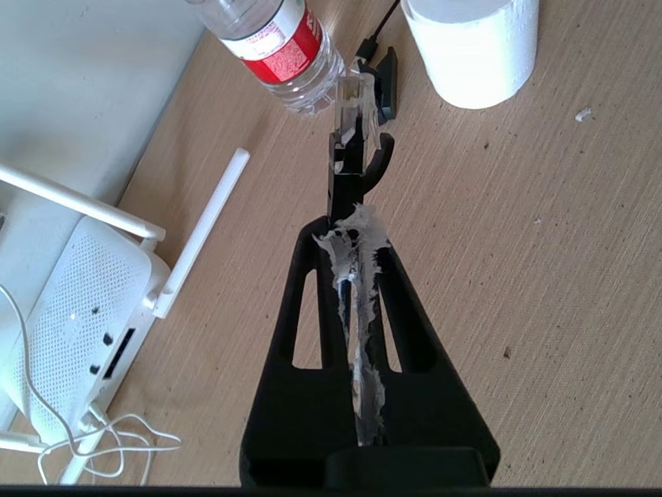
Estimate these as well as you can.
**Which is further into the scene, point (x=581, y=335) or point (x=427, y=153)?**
Point (x=427, y=153)

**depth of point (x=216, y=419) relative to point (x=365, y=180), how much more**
268 mm

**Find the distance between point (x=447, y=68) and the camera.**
309 mm

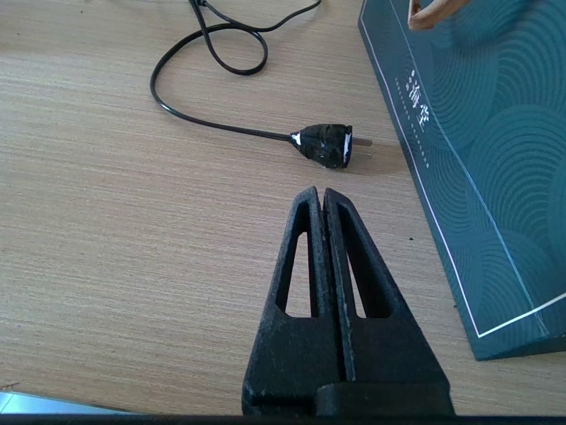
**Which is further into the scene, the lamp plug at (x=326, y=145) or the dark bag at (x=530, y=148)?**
The lamp plug

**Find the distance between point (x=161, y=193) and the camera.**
251 mm

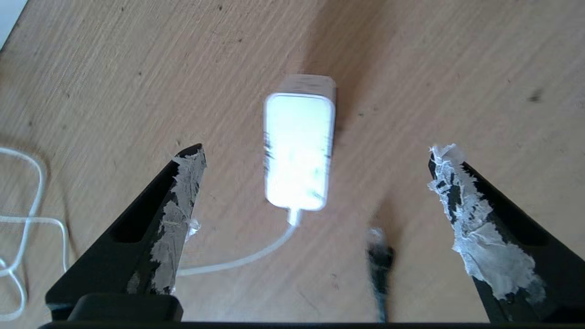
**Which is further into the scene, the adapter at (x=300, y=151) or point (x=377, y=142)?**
Point (x=377, y=142)

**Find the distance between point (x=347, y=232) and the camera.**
194 mm

